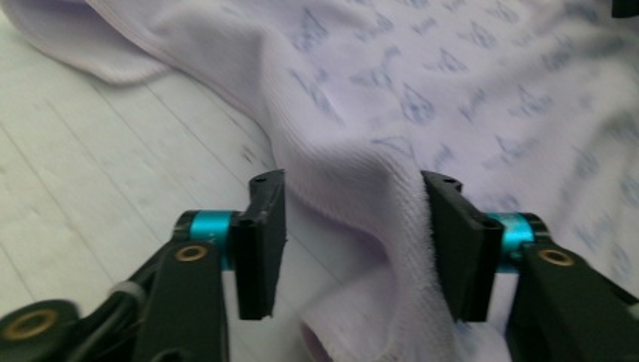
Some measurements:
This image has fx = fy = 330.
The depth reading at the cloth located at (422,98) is 0.189 m.
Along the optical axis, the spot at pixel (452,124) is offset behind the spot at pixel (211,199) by 0.046 m.
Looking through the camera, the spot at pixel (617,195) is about 0.172 m away.
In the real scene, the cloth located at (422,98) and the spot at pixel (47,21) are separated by 0.205 m, point to point.
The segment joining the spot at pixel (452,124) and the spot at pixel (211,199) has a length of 0.135 m.
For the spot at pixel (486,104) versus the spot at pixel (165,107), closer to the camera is the spot at pixel (165,107).
